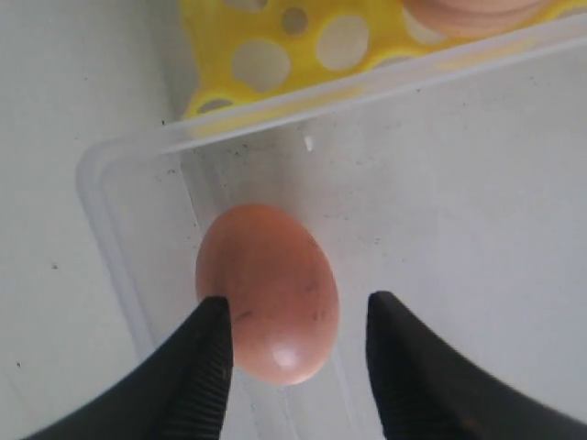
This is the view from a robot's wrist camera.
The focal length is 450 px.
Input: need to line up on the yellow tray near <385, 32>, how much each way
[A] right 0.9in, down 2.9in
[B] right 0.9in, up 2.9in
[C] left 0.9in, down 2.9in
[D] left 0.9in, up 2.9in
Output: B
